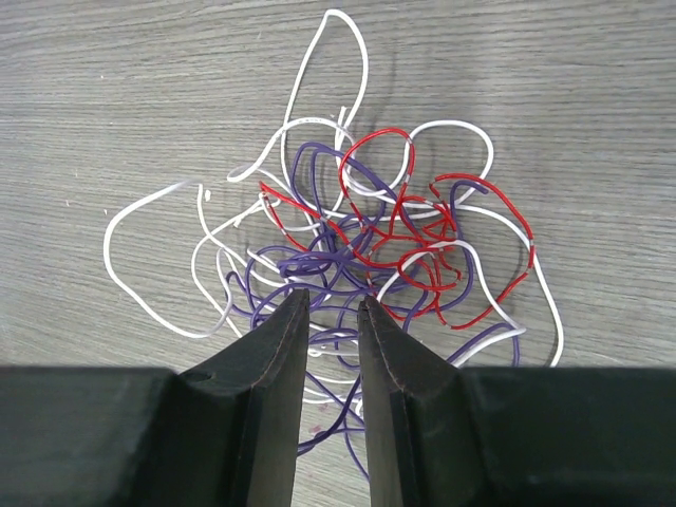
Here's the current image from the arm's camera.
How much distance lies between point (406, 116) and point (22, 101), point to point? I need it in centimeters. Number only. 25.2
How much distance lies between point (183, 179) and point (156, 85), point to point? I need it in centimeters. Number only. 5.2
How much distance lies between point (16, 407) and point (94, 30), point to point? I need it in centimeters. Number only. 26.5
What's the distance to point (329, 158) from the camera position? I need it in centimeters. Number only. 19.2
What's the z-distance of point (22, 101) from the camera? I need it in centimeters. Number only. 26.3
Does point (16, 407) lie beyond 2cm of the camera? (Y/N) Y
